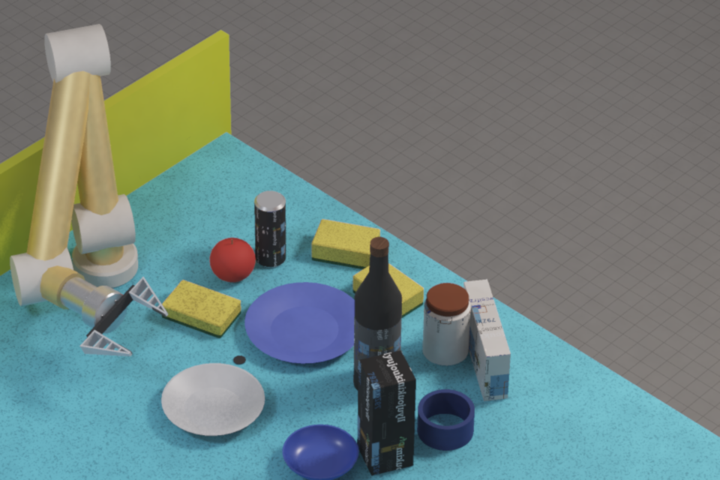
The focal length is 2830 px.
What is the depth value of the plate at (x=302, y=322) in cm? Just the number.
471

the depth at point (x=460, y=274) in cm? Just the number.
605

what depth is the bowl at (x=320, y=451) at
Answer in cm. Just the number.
449

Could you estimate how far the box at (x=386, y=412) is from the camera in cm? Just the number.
437

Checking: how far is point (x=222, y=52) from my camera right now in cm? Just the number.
498

